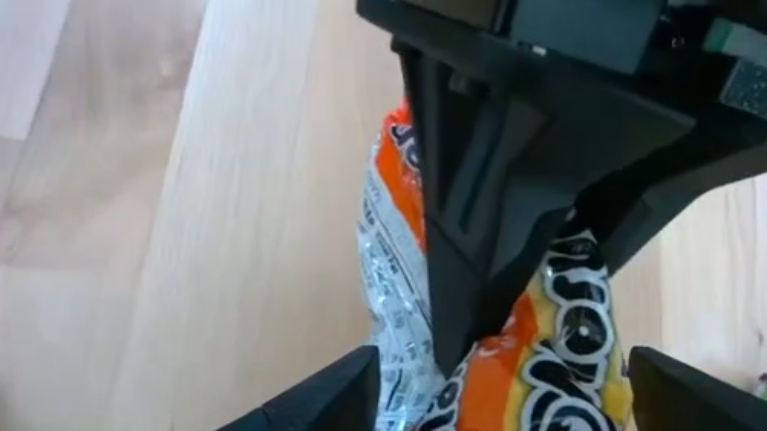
Operator: Current distance from fingertips to the orange-yellow Maruchan packet at x=551, y=411?
Robot: 3.0 cm
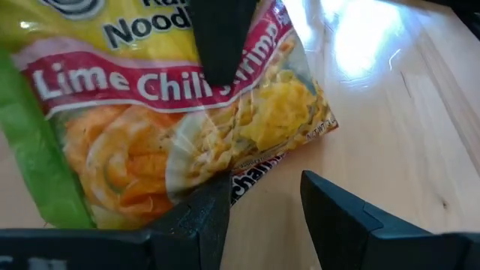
Operator: Current distance from fingertips to the noodle packet at x=172, y=112?
Robot: 5.1 cm
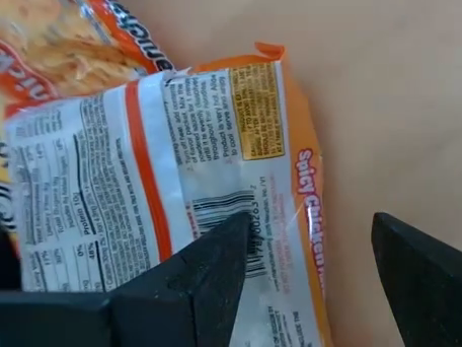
Operator: Current distance from fingertips to the silvery-backed packet at x=163, y=175?
Robot: 5.2 cm
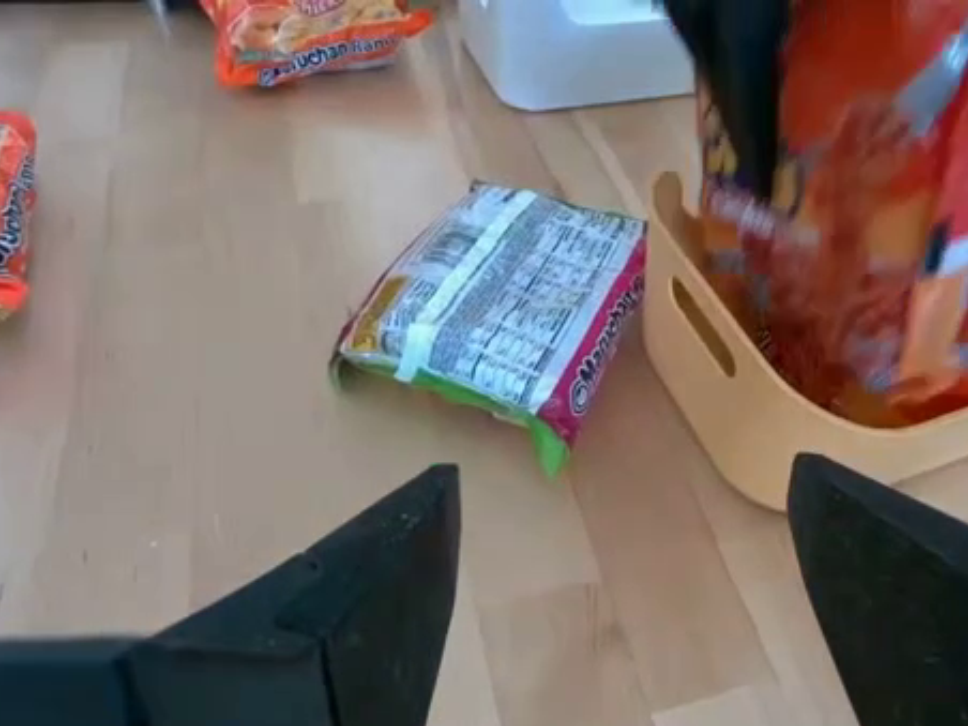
Operator: Current distance from fingertips to the orange bin at x=722, y=418?
Robot: 16.4 cm
